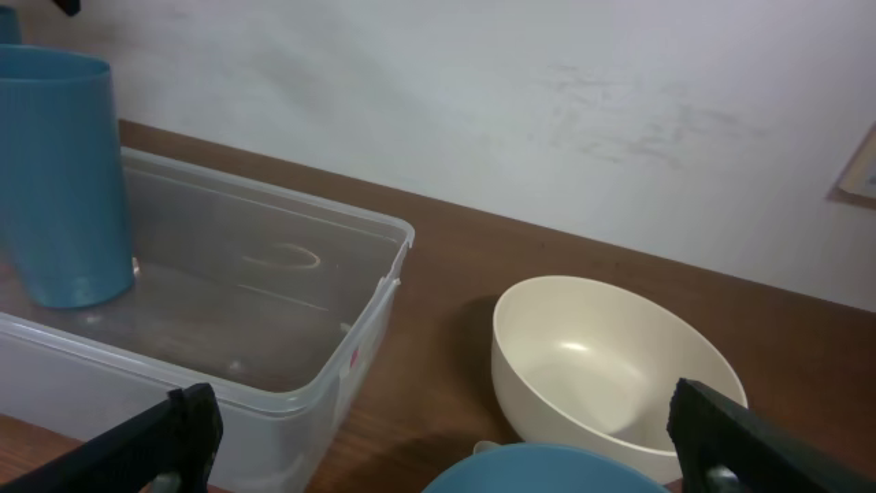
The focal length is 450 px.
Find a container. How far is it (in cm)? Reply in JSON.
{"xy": [251, 314], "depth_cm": 36.4}
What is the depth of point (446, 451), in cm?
28.8
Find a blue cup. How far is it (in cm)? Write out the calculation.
Pixel: (65, 228)
Opposite edges: (52, 50), (70, 307)
Size in the image = √((70 - 52)² + (307 - 50)²) = 258 px
Real size ≈ 17.8 cm
Depth = focal length · real size / size in the image = 450 · 17.8 / 258 = 31.0 cm
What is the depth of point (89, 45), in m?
0.665
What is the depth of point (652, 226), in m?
0.589
